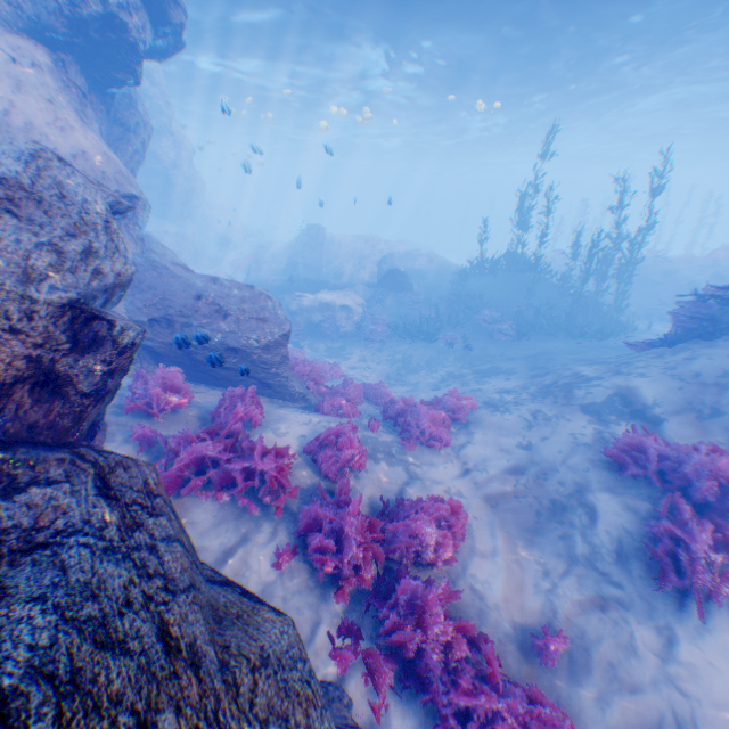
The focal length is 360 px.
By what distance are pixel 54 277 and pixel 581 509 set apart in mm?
8093

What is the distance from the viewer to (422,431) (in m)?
8.62

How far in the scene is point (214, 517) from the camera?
17.0ft

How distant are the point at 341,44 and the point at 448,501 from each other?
22.8m

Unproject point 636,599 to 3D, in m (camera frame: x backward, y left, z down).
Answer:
(-5.16, -3.85, 3.33)

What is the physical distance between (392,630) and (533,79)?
2899cm

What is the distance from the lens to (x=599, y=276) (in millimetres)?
17797

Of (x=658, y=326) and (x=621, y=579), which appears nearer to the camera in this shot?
(x=621, y=579)

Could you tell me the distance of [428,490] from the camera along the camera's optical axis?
7074 millimetres

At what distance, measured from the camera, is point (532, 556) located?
5855mm

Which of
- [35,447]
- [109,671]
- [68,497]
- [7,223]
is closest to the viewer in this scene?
[109,671]

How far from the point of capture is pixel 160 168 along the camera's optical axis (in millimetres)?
23500

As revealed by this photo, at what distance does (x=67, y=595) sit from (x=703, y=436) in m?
9.72

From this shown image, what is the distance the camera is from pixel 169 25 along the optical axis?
32.2 ft

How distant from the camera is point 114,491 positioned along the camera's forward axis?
3.07 m

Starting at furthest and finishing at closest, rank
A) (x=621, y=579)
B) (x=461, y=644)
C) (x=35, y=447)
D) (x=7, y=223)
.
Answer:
1. (x=621, y=579)
2. (x=461, y=644)
3. (x=7, y=223)
4. (x=35, y=447)

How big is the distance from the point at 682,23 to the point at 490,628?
23.9 m

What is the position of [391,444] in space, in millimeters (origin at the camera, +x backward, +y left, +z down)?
(-8062, -592, 1776)

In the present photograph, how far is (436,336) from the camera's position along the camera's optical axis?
18.1 meters

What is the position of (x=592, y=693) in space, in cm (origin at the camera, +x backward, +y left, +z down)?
(-433, -271, 391)

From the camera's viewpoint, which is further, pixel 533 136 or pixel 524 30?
pixel 533 136

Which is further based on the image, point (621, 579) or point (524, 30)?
point (524, 30)

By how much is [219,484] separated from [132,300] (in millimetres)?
5691
